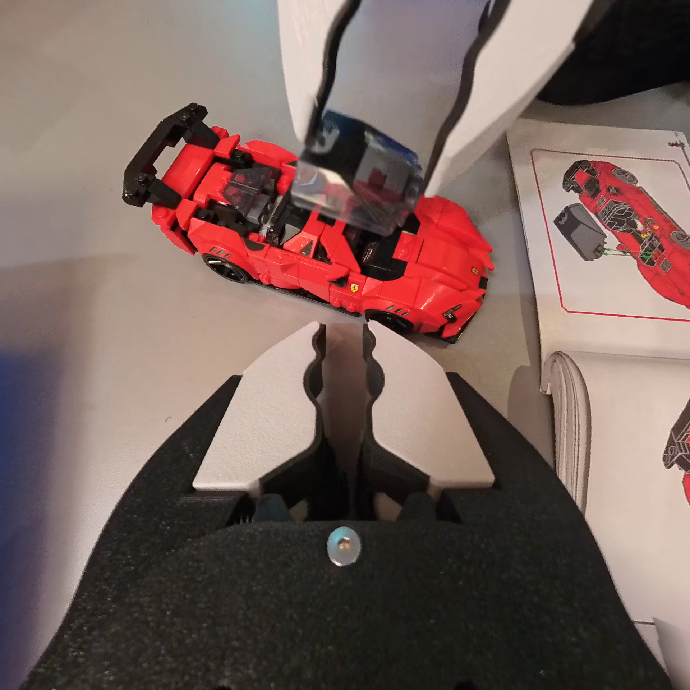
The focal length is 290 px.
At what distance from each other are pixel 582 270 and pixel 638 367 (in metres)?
0.06

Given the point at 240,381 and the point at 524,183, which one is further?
the point at 524,183

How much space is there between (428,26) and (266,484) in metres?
0.35

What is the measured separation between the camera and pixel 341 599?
44 millimetres

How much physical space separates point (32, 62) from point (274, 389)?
32.5 cm

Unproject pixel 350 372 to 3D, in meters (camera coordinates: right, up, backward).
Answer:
(0.003, -0.014, -0.148)

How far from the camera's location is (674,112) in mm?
211

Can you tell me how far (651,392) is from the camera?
12.1cm

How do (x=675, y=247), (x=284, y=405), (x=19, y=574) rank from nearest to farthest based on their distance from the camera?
(x=284, y=405) < (x=19, y=574) < (x=675, y=247)

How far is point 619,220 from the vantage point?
177 millimetres

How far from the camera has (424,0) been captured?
0.24m

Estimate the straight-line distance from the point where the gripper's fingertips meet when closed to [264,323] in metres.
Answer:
0.04

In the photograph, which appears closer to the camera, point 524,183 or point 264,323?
point 264,323

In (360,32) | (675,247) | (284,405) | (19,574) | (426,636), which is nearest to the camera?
(426,636)

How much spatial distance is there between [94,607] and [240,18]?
0.36 meters

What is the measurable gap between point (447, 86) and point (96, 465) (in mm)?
321

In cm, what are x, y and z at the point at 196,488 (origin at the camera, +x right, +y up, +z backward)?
(-3.2, -3.1, -6.3)

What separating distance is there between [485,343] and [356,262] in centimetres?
8.2

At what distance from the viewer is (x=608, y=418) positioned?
0.12 metres

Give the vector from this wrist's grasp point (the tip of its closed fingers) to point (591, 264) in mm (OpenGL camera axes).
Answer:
(141, 37, -21)

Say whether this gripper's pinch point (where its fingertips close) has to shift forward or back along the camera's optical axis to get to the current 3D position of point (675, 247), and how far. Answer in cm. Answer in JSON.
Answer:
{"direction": "forward", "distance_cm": 2.6}

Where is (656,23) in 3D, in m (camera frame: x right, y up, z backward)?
(0.223, 0.231, -0.208)

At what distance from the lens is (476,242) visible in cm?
14.5

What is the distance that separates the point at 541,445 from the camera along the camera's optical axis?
13.9 cm

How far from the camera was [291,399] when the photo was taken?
0.09 m

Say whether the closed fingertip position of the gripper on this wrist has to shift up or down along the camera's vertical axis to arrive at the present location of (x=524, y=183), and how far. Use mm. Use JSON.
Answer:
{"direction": "up", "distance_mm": 95}

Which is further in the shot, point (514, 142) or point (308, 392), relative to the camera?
point (514, 142)
